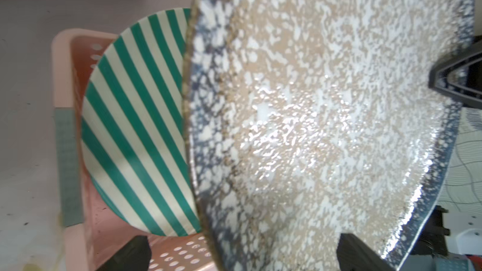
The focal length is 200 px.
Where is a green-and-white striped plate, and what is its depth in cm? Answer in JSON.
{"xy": [132, 141], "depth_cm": 20.2}
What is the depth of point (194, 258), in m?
0.20
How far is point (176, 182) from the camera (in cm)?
23.8
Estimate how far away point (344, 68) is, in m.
0.12
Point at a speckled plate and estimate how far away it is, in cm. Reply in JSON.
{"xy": [320, 131], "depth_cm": 11.5}
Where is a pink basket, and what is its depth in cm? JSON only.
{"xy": [170, 268], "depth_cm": 18.4}
